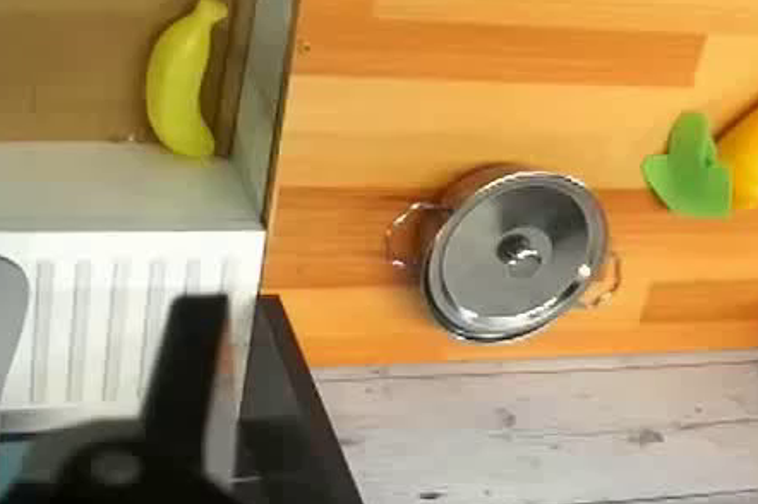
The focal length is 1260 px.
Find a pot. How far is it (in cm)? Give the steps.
Position in the image: (506, 258)
Edges: (420, 289), (600, 209)
Apparent size = sqrt((600 - 420)^2 + (289 - 209)^2) = 197 px
Real size ≈ 10.5 cm
Distance from the camera = focal length * real size / apparent size = 1260 * 10.5 / 197 = 67.2 cm
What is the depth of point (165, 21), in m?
0.67
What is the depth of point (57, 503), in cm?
11.0
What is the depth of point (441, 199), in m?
0.67
